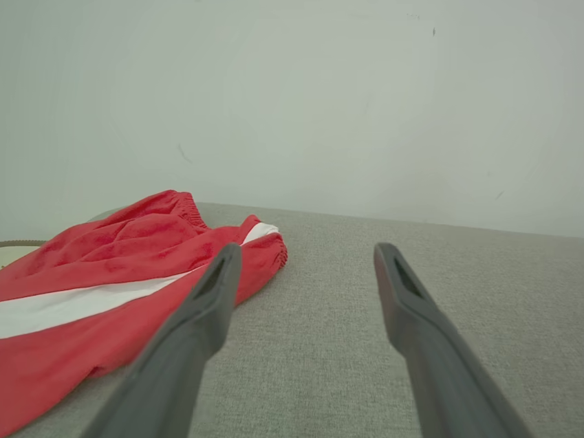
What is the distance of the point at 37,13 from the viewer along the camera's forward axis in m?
0.517

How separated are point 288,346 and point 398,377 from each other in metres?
0.073

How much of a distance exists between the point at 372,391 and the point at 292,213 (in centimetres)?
27.3

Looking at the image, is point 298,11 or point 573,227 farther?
point 573,227

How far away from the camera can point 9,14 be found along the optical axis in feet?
1.709

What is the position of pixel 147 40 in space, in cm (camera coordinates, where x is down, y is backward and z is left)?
(-27.7, -52.2, 22.5)

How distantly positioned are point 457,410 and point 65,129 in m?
0.708

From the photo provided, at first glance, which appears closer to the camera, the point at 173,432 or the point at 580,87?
the point at 173,432

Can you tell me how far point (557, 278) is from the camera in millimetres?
316

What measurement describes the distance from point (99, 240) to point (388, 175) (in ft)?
1.461

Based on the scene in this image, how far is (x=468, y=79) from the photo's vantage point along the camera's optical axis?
0.506 metres

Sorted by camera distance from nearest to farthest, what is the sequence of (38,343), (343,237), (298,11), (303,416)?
1. (303,416)
2. (38,343)
3. (343,237)
4. (298,11)

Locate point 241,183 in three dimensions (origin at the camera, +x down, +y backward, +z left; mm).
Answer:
(-63, -601, 90)

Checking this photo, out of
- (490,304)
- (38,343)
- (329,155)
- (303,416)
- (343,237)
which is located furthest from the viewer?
(329,155)

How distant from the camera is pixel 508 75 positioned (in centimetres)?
49.9

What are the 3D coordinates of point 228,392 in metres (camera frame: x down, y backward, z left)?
(0.103, -0.199, 0.038)

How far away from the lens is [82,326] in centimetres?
22.3

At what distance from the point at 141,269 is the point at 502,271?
32.9cm

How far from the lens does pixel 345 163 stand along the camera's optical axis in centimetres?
57.5

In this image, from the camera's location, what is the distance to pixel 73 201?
641 millimetres

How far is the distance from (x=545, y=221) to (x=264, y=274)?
22.87 inches

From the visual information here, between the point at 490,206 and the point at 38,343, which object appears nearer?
the point at 38,343

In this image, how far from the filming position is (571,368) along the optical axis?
0.713 ft
